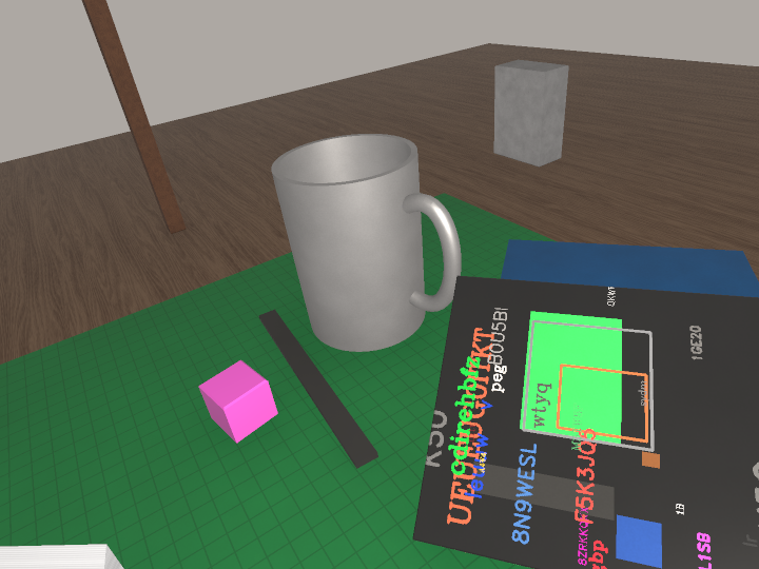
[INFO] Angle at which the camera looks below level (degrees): 33
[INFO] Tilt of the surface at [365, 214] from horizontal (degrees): 89
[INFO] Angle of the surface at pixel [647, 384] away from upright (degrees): 61
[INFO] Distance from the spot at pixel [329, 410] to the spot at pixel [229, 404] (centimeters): 5.3
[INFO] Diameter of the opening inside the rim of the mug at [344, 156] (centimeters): 7.7
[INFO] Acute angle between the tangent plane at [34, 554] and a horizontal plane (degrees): 42
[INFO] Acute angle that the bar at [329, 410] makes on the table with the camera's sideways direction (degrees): 61
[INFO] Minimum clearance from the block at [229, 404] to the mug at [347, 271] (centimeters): 5.6
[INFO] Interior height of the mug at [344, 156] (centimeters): 11.1
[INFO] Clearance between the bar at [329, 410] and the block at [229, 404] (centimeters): 2.0
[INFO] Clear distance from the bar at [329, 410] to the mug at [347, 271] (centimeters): 1.3
